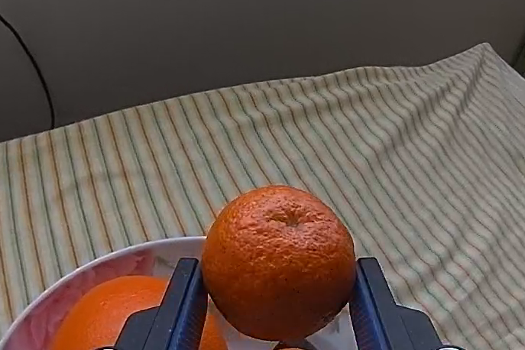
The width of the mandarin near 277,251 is 0.037m.
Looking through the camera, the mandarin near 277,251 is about 0.101m away.
